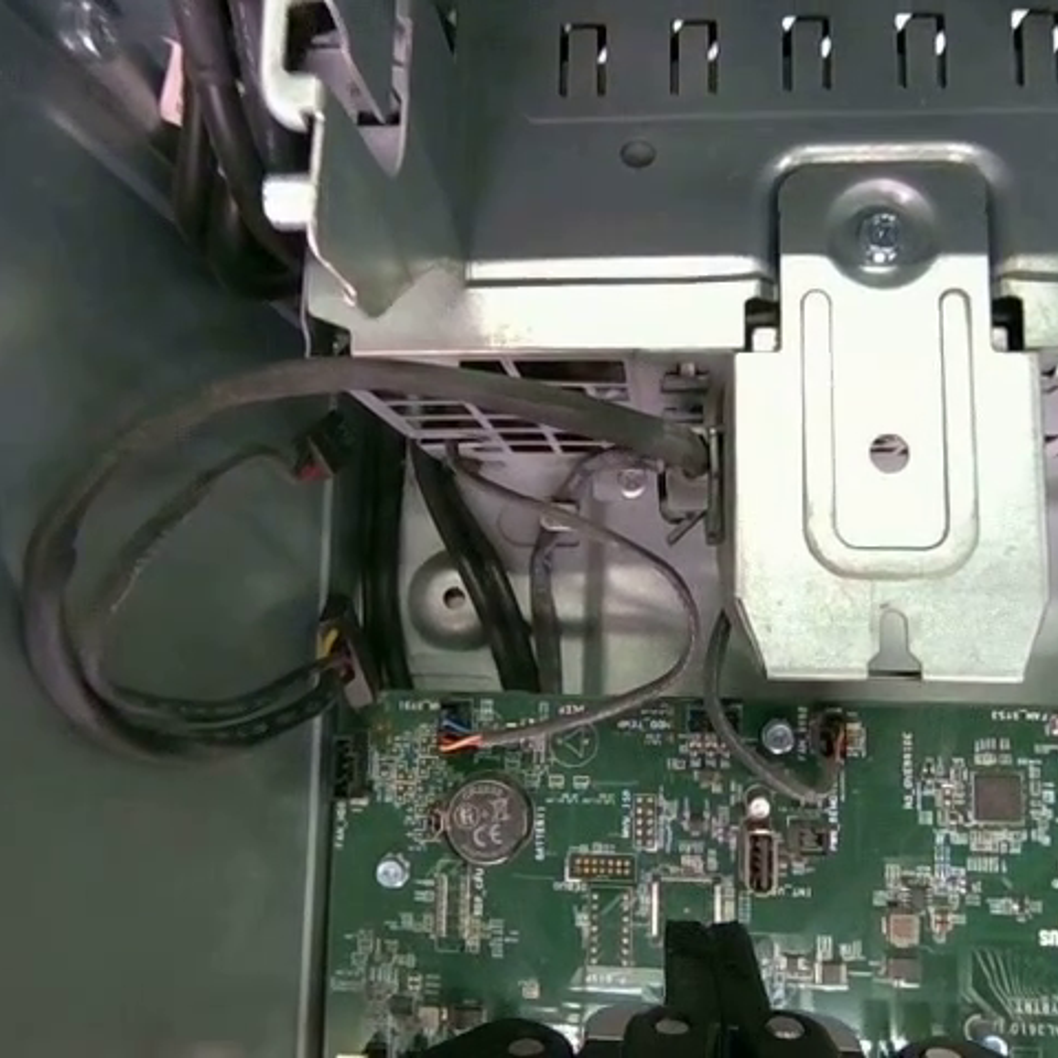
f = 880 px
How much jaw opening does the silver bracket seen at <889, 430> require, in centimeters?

4.8 centimeters.

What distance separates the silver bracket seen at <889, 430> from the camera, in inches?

5.4 inches.

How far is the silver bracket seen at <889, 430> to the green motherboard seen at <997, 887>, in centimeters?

13.0 centimeters.

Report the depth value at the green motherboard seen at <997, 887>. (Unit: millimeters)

204 millimeters.

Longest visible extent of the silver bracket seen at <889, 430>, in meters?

0.076 meters.

